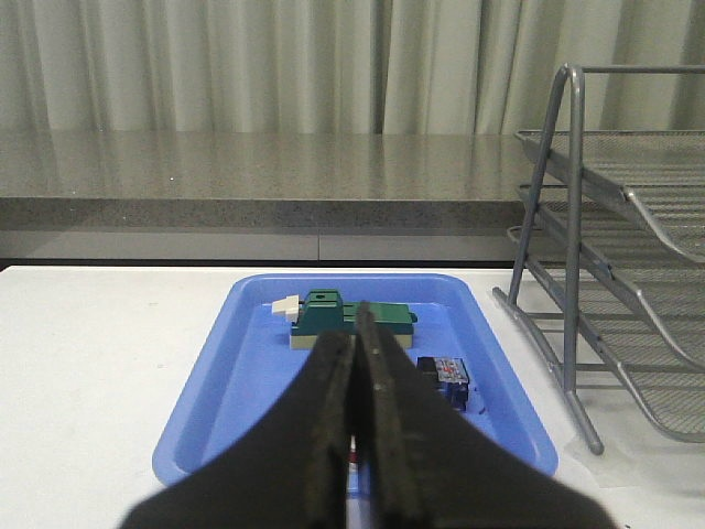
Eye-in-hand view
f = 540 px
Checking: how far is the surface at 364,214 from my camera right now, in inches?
27.7 in
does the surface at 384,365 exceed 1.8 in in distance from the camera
yes
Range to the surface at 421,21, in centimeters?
117.3 cm
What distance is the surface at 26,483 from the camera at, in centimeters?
36.9 cm
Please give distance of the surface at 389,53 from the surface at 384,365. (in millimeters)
1162 mm
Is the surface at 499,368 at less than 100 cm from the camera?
yes
